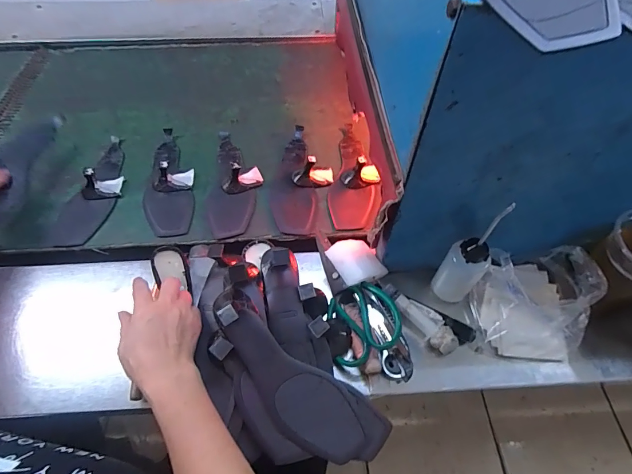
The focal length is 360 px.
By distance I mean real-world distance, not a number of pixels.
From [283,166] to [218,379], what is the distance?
1.199 feet

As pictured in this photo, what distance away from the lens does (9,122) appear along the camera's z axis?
699 mm

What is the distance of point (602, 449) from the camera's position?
107.4 centimetres

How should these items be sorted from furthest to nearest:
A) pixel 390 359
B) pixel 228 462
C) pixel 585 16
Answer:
pixel 390 359 → pixel 228 462 → pixel 585 16

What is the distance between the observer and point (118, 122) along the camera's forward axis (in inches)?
26.96

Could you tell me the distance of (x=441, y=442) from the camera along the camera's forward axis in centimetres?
108.8

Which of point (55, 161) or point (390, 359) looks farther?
point (55, 161)

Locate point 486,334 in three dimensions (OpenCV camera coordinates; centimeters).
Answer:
(21.5, 12.2, 44.9)

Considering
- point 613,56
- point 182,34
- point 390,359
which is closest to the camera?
point 613,56

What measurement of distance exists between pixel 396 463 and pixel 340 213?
90.3 centimetres

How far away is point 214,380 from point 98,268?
24.8cm

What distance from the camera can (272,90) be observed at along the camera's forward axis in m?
0.746

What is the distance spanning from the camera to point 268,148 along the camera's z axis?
2.149 feet

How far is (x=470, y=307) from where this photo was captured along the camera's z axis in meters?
0.467

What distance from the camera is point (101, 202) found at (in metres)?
0.593

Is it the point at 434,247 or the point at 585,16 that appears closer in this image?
the point at 585,16

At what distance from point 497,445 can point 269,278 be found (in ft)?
3.458

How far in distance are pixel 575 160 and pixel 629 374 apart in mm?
296

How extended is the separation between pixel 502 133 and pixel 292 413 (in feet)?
1.145

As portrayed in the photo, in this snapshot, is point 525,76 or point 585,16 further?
point 525,76

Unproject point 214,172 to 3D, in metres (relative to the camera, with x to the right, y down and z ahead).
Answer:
(-0.179, -0.114, 0.634)

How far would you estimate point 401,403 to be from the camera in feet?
3.744

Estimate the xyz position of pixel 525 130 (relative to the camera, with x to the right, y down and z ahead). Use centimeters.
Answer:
(17.6, -8.9, 29.9)
